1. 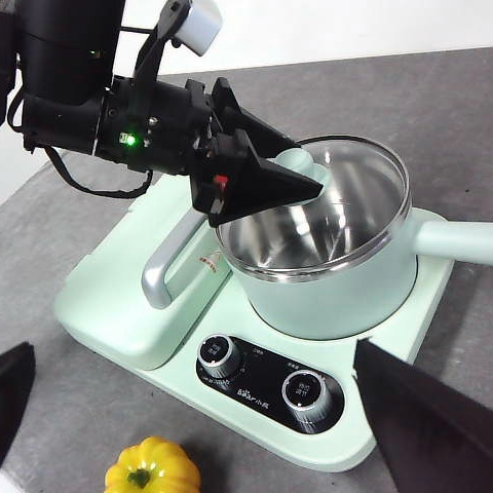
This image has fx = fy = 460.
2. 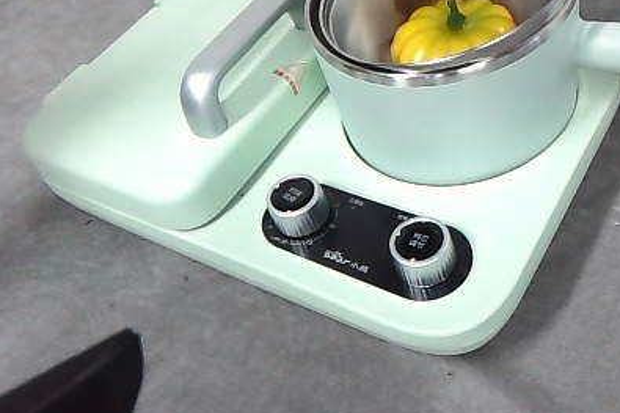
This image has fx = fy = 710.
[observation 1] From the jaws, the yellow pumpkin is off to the left as seen in the photo.
